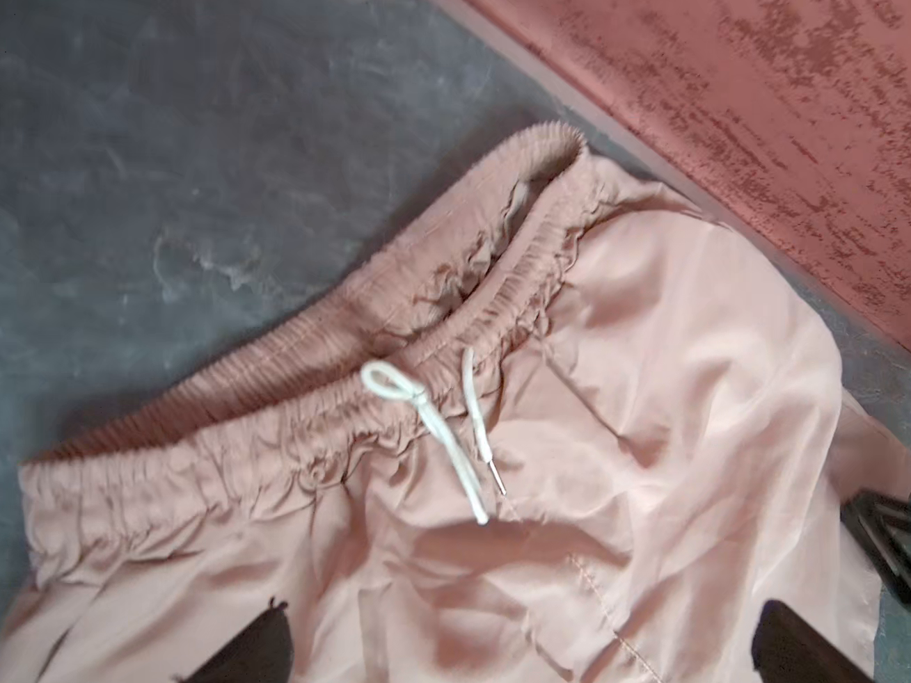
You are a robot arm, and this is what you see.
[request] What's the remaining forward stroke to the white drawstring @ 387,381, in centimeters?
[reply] Around 12.6 cm to go.
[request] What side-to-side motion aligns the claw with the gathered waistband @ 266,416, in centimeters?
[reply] Should be 10.5 cm left.
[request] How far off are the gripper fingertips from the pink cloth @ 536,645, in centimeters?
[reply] roughly 16.0 cm
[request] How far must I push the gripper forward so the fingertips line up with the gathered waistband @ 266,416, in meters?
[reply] 0.106 m forward.
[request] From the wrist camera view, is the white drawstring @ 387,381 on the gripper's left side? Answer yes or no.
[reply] yes
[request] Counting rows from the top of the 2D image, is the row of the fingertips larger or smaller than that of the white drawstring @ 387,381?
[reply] The row number is larger for the fingertips.
